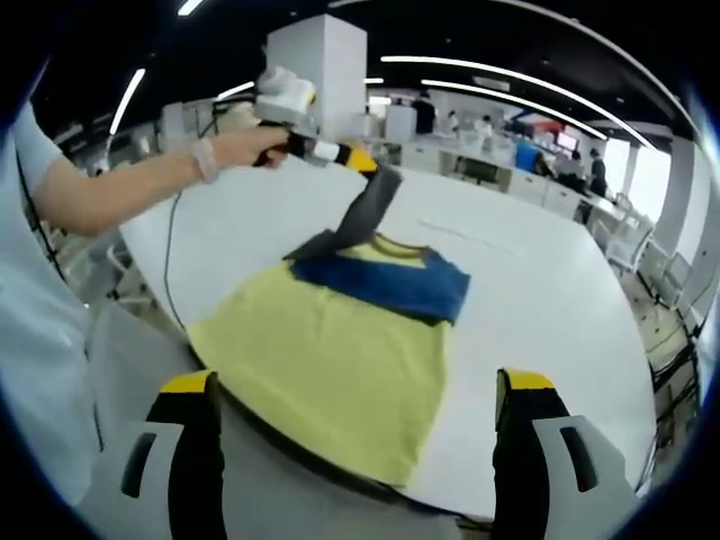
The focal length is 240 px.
camera range to the spot at pixel (x=268, y=90):
209 millimetres
depth to the spot at pixel (x=345, y=388):
260 millimetres
the spot at pixel (x=423, y=226) vs the spot at pixel (x=497, y=149) closest:
The spot at pixel (x=423, y=226)
the spot at pixel (x=434, y=271) z distance from camera:
444 millimetres
